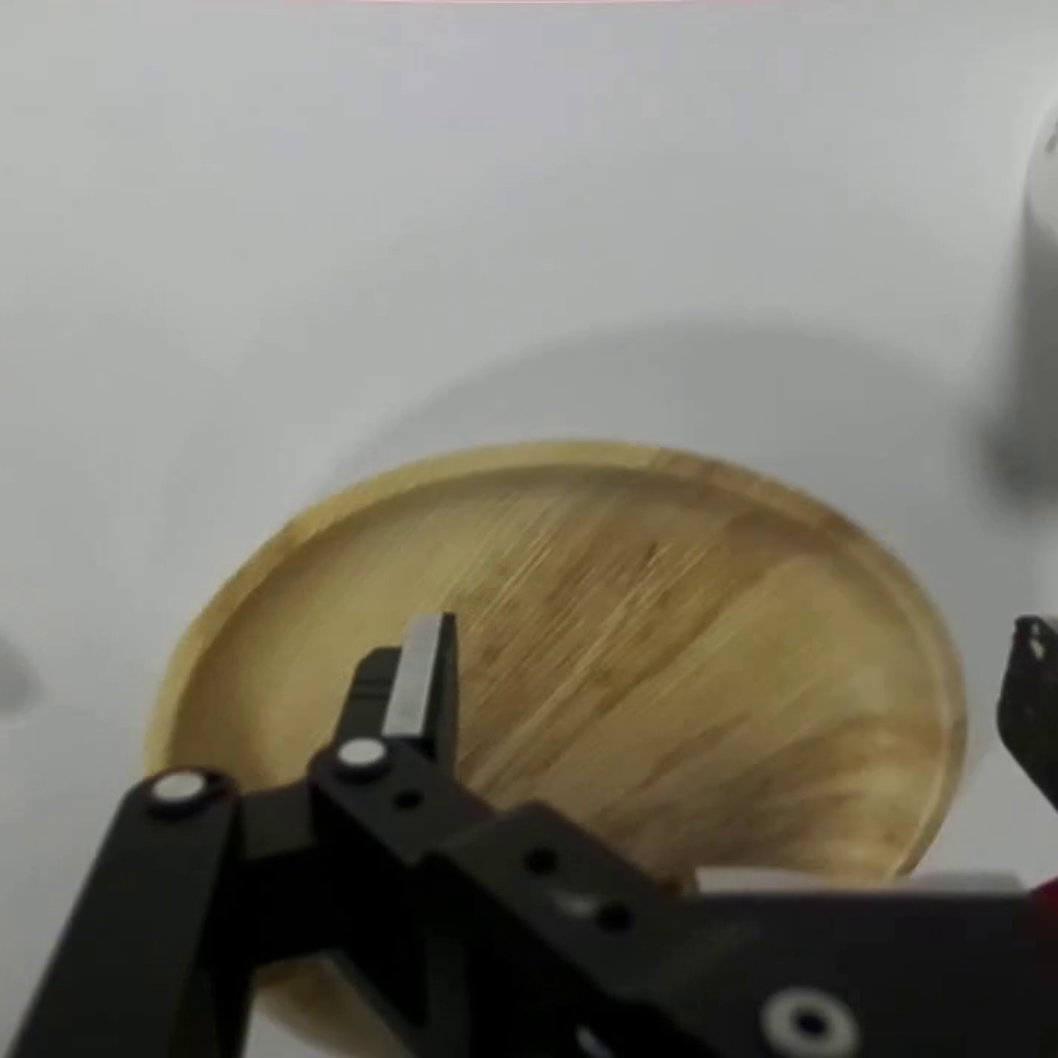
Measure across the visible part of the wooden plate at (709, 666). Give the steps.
Real size ≈ 23.2 cm
Edge pixels: (236, 574), (963, 725)
Size in the image = √((963 − 236)² + (725 − 574)²) = 743 px
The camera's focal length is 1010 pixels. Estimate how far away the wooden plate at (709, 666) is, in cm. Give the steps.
Distance = focal length × real size / size in the image = 1010 × 23.2 / 743 = 31.5 cm
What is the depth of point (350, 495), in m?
0.266
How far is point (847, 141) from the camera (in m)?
0.259
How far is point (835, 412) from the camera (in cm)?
29.5
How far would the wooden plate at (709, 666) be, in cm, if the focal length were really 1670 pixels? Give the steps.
Distance = focal length × real size / size in the image = 1670 × 23.2 / 743 = 52.1 cm
